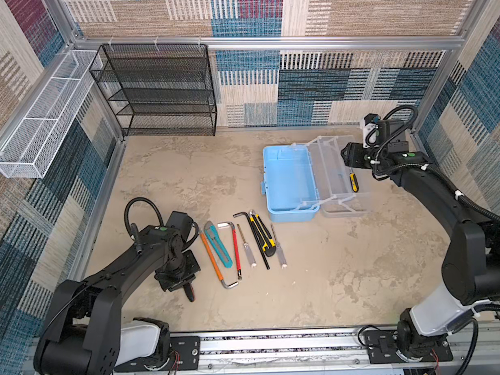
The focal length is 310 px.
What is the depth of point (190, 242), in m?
0.784
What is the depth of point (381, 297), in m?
0.833
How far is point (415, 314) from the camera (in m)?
0.652
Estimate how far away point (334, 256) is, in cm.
90.2
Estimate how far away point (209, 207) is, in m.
1.016
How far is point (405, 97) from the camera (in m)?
1.176
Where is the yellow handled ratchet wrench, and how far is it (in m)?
(354, 180), 0.922 m
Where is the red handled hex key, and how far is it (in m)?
(233, 230), 0.951 m
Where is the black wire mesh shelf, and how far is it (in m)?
(153, 90), 1.124 m
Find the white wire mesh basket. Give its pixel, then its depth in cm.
(70, 83), 89.8 cm
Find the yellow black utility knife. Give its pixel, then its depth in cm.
(268, 245), 90.7 cm
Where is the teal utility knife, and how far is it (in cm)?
(214, 238), 93.2 cm
